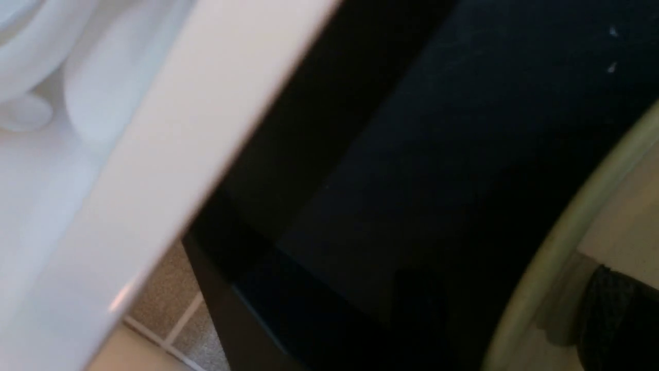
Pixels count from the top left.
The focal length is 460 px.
[request] What depth does the camera see pixel (307, 115) at? A rough figure will do.
[reply] 162 mm or so.
[request] Depth of pixel (641, 100) from the viewer? A rough figure will do.
[reply] The depth is 145 mm.
[request] Quick one: depth of pixel (592, 29)? A rough figure will do.
[reply] Pixel (592, 29) sits about 143 mm away.
[request] Distance of pixel (400, 31) from the lens? A rough figure will do.
[reply] 151 mm, roughly.
[request] Between pixel (592, 29) and pixel (634, 16), what's the distance? A rough figure will do.
[reply] That's roughly 12 mm.
[request] How far apart, point to point, are pixel (307, 115) and pixel (400, 31)? A rough figure will do.
[reply] Looks like 41 mm.
[request] Depth of pixel (413, 23) from the viewer? A rough figure will do.
[reply] It's roughly 149 mm from the lens.
[request] Camera-to-pixel (634, 16) range? A rough figure will do.
[reply] Roughly 140 mm from the viewpoint.
